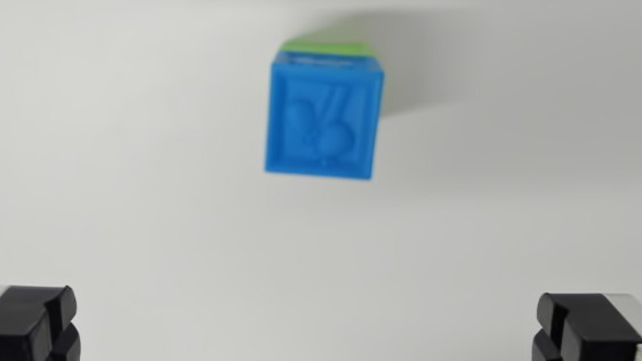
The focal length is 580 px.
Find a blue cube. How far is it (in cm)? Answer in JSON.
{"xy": [326, 85], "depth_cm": 27.3}
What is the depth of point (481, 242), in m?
0.408
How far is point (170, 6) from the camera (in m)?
0.365
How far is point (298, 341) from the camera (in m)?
0.433
